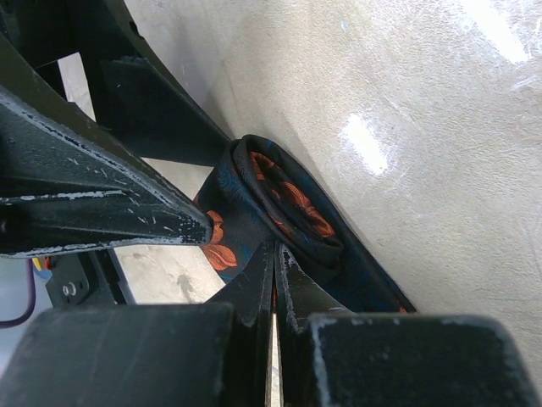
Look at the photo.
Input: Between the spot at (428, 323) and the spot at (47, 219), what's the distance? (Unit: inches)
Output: I get 5.4 in.
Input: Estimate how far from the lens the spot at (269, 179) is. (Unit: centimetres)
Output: Approximately 15.6 cm.
